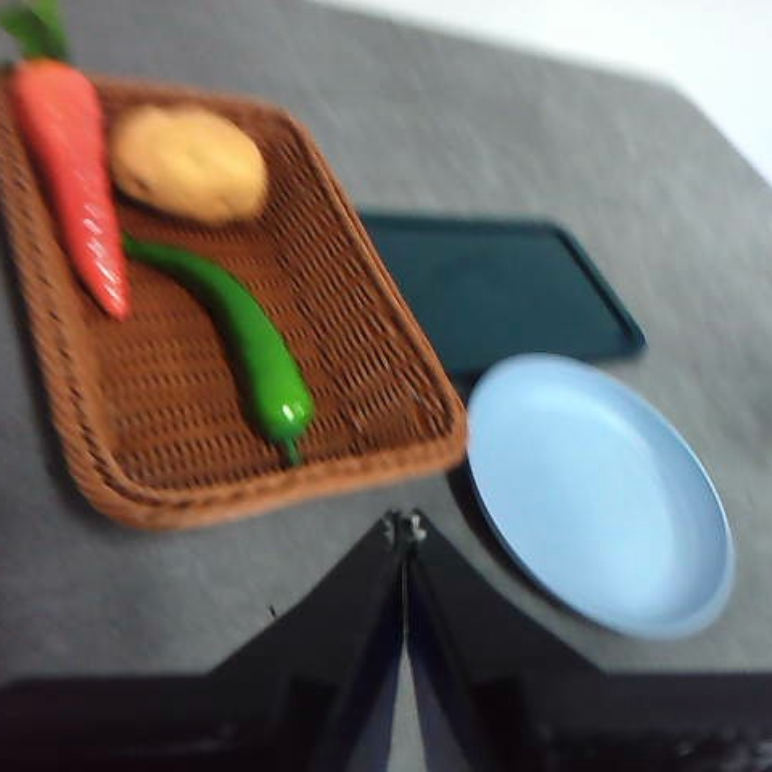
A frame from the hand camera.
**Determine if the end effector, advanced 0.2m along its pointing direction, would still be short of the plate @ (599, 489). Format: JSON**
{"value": true}

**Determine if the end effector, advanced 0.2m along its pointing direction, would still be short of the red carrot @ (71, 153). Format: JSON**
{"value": true}

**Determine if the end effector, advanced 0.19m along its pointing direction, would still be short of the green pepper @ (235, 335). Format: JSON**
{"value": true}

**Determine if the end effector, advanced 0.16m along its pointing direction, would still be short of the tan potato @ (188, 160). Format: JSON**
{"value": true}

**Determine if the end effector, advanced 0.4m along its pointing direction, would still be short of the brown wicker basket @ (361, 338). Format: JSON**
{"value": false}

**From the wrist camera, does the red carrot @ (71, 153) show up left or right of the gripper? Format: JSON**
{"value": "left"}

